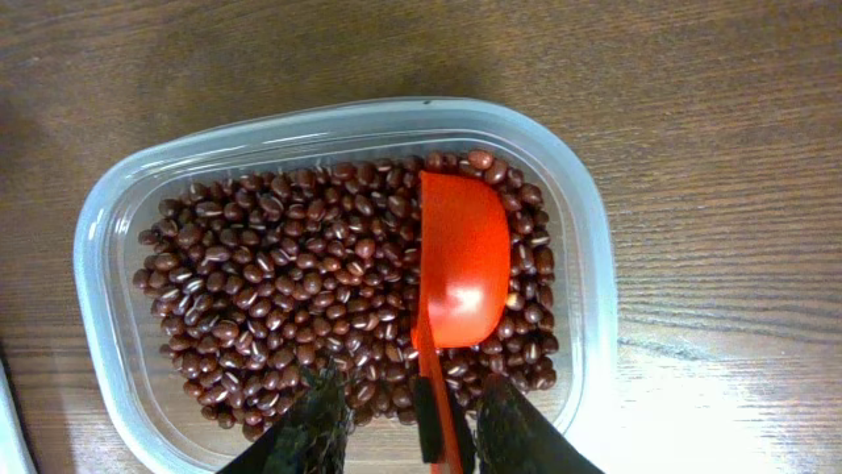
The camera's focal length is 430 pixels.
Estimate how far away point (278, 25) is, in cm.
18.8
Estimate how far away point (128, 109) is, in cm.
20.6
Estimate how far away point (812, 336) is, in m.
0.17
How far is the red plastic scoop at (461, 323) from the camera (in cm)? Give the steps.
Physical span ≈ 2.6 cm
Endpoints: (417, 321), (496, 325)
Apparent span = √((496 − 417)² + (325 − 321)²) = 79 px
Distance from the camera = focal length × physical span ÷ apparent span = 430 × 2.6 ÷ 79 = 14.2 cm
